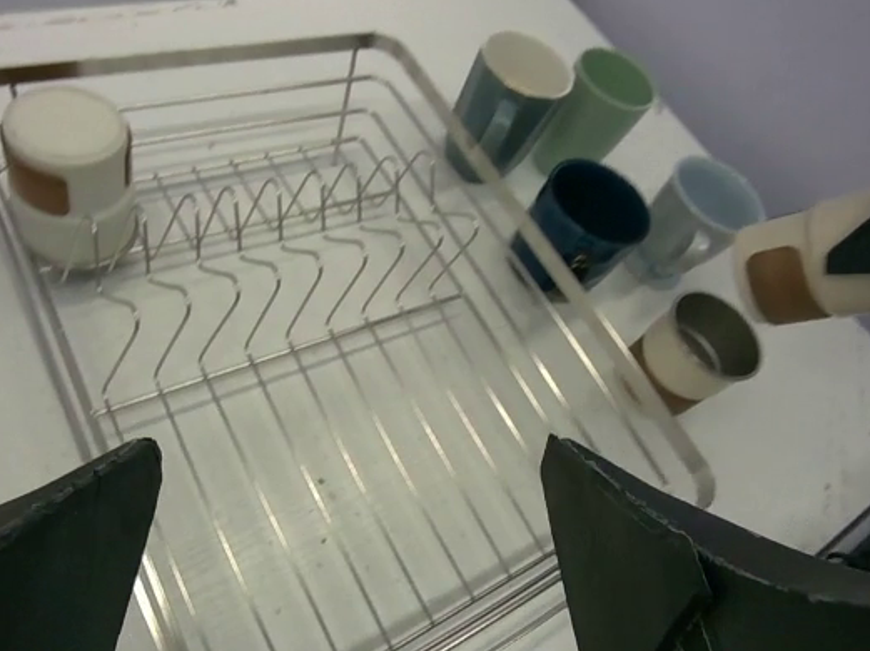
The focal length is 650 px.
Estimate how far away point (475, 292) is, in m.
0.536
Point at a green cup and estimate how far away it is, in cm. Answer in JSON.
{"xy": [613, 92], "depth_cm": 59.7}
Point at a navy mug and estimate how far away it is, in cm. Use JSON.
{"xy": [588, 209], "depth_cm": 55.6}
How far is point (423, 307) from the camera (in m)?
0.511
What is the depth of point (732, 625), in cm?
6.9
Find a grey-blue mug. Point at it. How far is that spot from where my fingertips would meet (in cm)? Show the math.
Where the fingertips would meet: at (345, 480), depth ≈ 14.8 cm
Grey-blue mug: at (516, 82), depth ≈ 52.5 cm
Ahead = object depth − fingertip depth = 52.5 − 14.8 = 37.7 cm
Right of the fingertips ≈ 11.8 cm
Down from the fingertips ≈ -25.9 cm
Total distance = √(ahead² + right² + down²) = √(37.7² + 11.8² + (-25.9)²) = 47.2 cm
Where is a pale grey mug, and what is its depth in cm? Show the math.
Pixel: (707, 201)
Opposite edges: (661, 190), (712, 256)
Size in the image = √((712 − 661)² + (256 − 190)²) = 83 px
Physical size ≈ 7.0 cm
Depth = focal length × physical size ÷ size in the image = 650 × 7.0 ÷ 83 = 54.8 cm
